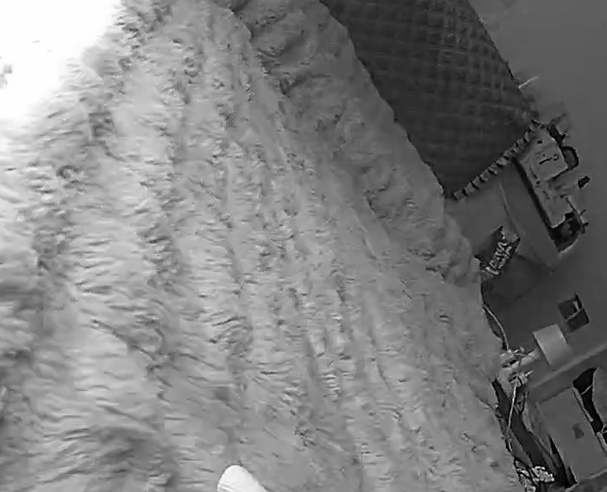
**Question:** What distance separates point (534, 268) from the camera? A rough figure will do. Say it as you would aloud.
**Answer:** Ninety inches

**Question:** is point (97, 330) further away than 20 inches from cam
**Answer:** No

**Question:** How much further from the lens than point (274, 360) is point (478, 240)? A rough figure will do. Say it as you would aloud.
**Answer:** Sixty-six inches

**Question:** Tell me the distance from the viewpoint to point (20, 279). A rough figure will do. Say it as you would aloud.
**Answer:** Nine inches

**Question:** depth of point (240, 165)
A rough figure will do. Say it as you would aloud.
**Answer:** Twenty-six inches

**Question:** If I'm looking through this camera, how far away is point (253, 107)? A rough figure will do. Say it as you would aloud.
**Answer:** Thirty-seven inches

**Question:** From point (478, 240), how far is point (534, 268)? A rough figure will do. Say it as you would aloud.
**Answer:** Twelve inches

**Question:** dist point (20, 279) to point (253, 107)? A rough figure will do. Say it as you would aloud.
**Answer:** Twenty-nine inches

